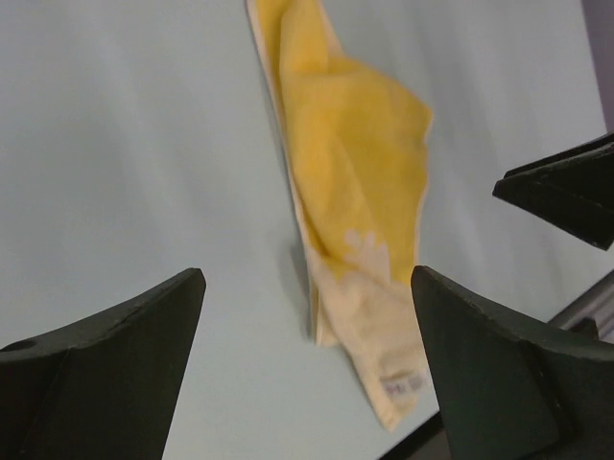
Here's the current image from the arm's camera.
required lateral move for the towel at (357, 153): right
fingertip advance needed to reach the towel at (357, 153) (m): 0.193
